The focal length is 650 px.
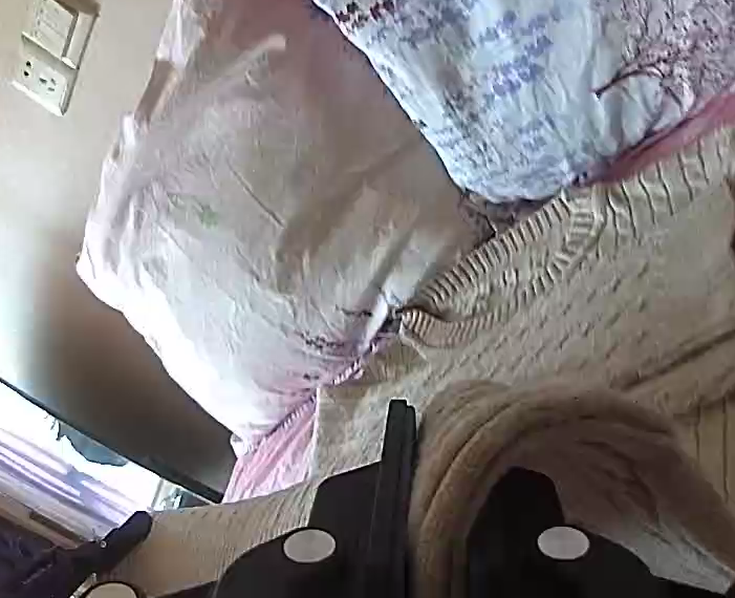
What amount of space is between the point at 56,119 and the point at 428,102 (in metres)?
0.540

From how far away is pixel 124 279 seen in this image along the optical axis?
678 mm

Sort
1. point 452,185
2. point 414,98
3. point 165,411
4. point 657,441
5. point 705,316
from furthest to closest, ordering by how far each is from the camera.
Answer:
point 165,411
point 452,185
point 414,98
point 705,316
point 657,441

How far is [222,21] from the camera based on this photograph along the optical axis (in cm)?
45.2

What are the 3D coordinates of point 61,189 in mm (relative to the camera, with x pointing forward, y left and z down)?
(825, 432, -145)

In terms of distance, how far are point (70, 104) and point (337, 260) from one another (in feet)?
1.382

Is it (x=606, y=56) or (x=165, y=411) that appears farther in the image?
(x=165, y=411)

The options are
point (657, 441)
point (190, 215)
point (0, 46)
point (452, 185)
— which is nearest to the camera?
point (657, 441)

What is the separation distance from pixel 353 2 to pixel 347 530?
37.2 centimetres

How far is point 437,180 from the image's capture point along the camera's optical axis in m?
0.480

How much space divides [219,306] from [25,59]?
1.286 ft

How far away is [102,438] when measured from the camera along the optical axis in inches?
44.93

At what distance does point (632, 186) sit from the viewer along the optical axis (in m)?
0.370

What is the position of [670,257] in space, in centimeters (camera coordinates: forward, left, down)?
(29.2, -14.8, -1.9)

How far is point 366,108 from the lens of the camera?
46.5 cm

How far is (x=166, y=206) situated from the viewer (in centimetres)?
57.0

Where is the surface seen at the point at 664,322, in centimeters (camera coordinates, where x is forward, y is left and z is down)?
(27.7, -13.7, 1.2)

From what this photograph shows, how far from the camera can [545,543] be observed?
7.8cm

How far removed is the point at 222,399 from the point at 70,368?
0.644 m

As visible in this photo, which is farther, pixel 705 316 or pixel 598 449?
pixel 705 316

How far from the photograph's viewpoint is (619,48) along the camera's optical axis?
0.313 meters

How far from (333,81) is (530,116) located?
0.156 m

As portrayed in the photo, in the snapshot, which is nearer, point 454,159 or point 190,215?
point 454,159
